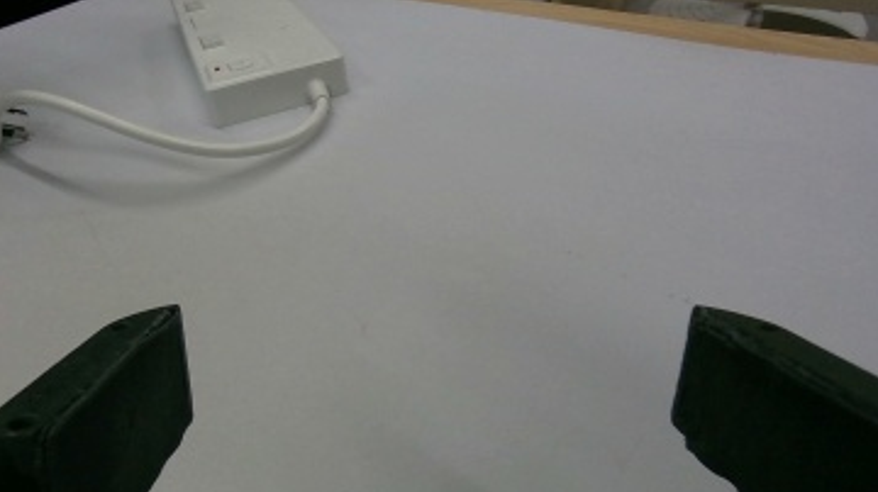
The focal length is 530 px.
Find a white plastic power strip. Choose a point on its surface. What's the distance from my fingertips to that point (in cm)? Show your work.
Where the fingertips would meet: at (423, 320), depth ~ 11.2 cm
White plastic power strip: at (259, 47), depth ~ 34.1 cm
Forward = object depth - fingertip depth = 34.1 - 11.2 = 22.9 cm
Right of the fingertips ~ -8.8 cm
Down from the fingertips ~ -16.3 cm
Straight-line distance = sqrt(forward**2 + right**2 + down**2) = sqrt(22.9**2 + (-8.8)**2 + (-16.3)**2) = 29.5 cm
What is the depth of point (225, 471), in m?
0.162
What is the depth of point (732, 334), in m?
0.079
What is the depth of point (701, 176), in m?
0.243
